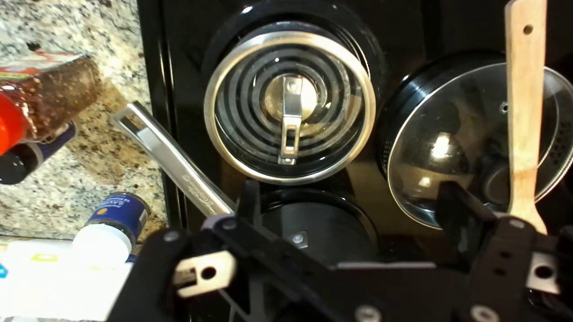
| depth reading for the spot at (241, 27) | 12.1 in |
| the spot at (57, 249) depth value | 18.1 in |
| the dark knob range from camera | 12.5 in |
